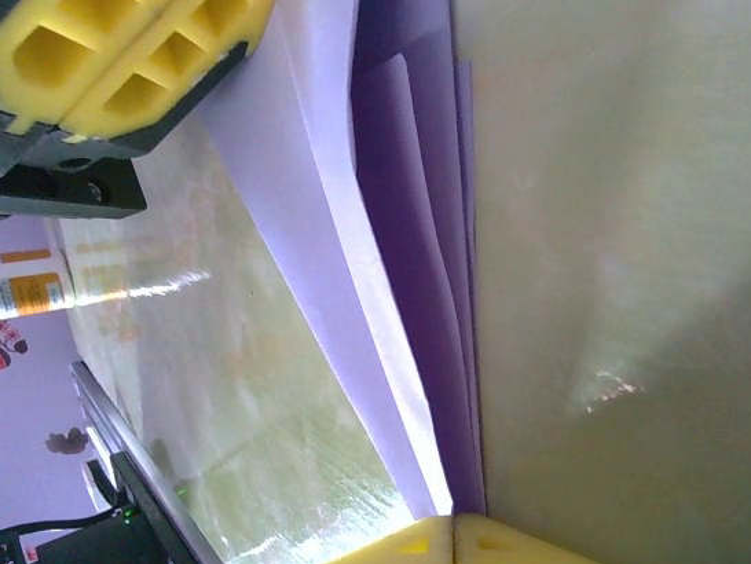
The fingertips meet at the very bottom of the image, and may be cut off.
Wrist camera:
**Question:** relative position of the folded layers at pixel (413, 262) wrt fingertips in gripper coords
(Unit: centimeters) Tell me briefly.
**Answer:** Roughly 0.7 cm left, 4.6 cm up and 1.4 cm forward.

